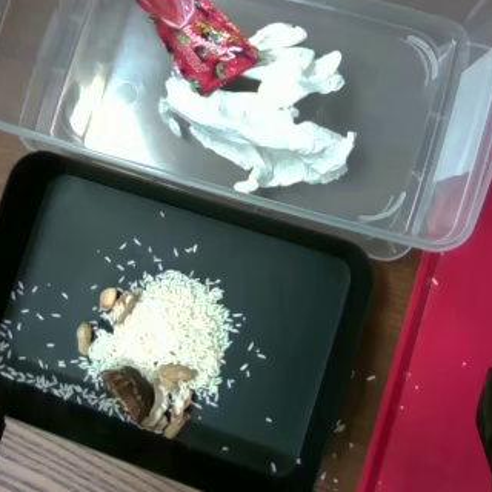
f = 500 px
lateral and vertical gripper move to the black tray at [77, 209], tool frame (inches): left by 5.0, down by 3.8
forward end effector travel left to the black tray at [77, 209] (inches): 11.2
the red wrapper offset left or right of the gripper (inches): left by 0.8
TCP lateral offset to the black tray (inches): left by 5.0
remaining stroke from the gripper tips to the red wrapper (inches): 12.0
